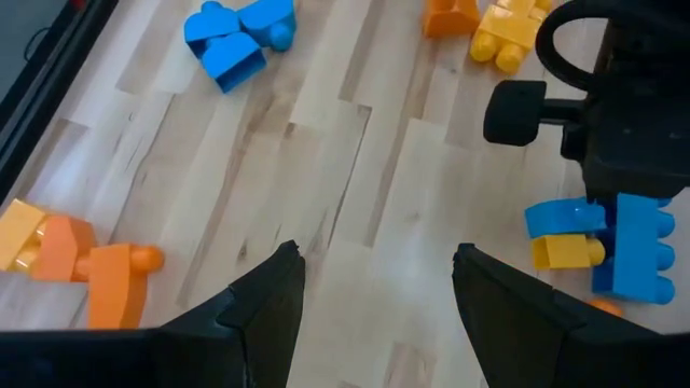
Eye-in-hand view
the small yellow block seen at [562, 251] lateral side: right
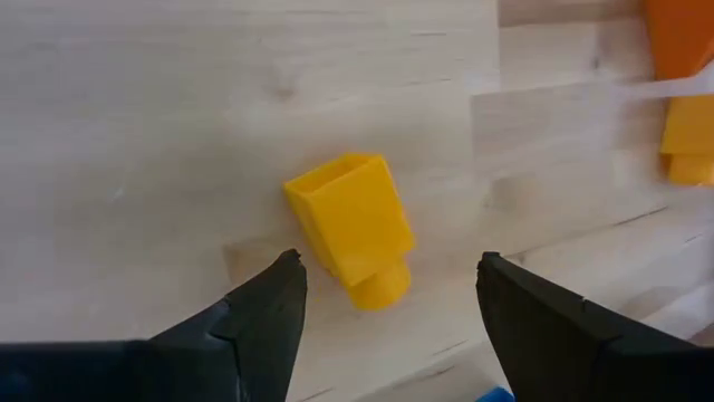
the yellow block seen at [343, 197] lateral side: left
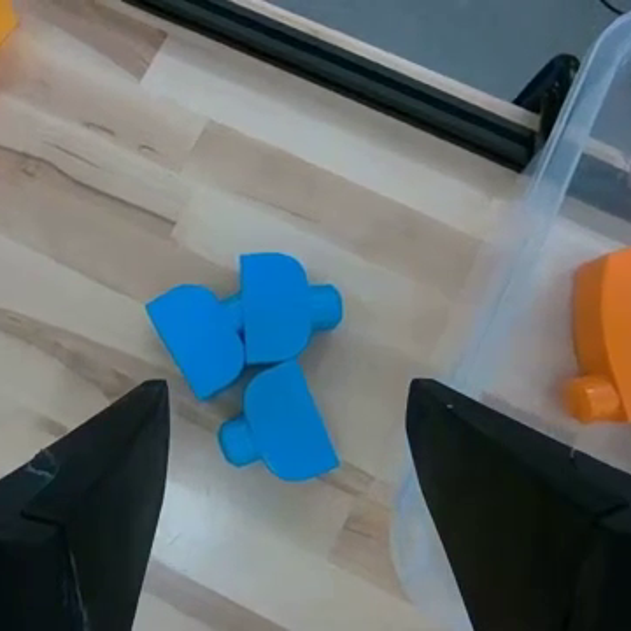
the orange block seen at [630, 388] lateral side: right
